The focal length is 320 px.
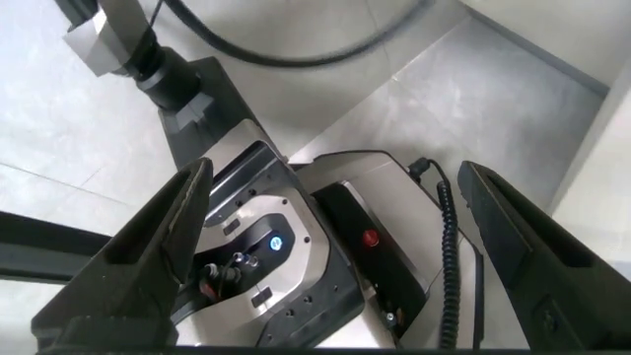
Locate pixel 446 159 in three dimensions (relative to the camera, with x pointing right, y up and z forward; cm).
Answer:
(31.9, 4.3, 77.9)

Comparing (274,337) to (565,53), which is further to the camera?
(565,53)

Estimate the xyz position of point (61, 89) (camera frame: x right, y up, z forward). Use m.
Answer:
(-0.459, 0.159, 0.579)

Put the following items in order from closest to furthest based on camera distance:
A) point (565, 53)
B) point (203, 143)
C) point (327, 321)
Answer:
point (327, 321)
point (203, 143)
point (565, 53)

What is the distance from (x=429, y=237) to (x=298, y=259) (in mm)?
275

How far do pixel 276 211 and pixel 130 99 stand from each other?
1.461 ft

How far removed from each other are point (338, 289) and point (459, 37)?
2.660ft

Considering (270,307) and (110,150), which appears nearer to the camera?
(270,307)

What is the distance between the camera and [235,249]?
0.409m

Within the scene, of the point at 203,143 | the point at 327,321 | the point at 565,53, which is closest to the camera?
the point at 327,321

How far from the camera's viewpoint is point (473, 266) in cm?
50.3

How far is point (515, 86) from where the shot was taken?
761 millimetres

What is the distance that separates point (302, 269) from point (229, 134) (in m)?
0.206

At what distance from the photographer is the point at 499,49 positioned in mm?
807

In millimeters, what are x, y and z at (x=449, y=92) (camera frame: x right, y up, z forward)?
(349, 220, 832)

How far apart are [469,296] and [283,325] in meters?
0.307

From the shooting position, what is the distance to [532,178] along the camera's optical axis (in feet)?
2.230

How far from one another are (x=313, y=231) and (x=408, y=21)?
2.347 ft

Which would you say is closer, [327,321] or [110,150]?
[327,321]

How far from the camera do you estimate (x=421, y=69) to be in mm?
890

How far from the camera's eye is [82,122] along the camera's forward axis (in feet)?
2.100

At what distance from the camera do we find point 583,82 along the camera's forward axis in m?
0.686

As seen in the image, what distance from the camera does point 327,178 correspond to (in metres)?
0.644
